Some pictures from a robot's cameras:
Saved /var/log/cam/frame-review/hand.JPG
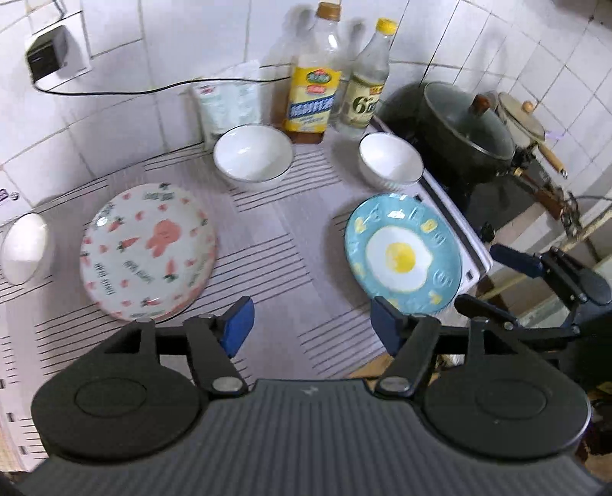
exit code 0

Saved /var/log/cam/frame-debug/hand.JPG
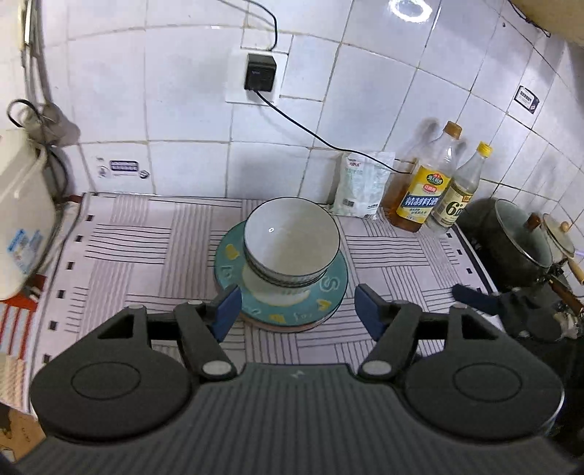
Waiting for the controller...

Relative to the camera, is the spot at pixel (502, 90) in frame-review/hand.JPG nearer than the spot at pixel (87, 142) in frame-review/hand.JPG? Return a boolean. false
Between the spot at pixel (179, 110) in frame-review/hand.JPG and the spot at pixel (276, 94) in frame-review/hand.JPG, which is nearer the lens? the spot at pixel (179, 110) in frame-review/hand.JPG
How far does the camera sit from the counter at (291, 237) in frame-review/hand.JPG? approx. 42 centimetres
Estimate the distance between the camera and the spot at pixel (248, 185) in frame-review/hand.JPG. approx. 40 centimetres
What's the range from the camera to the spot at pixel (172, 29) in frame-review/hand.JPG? approx. 28 centimetres
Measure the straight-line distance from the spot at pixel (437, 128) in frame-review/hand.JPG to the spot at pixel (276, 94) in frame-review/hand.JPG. approx. 32 centimetres
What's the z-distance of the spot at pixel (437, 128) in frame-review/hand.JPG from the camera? approx. 51 centimetres
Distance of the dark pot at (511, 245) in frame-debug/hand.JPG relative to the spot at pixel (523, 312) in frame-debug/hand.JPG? approx. 48 centimetres
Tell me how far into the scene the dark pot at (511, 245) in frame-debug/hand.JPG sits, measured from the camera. approx. 52 centimetres
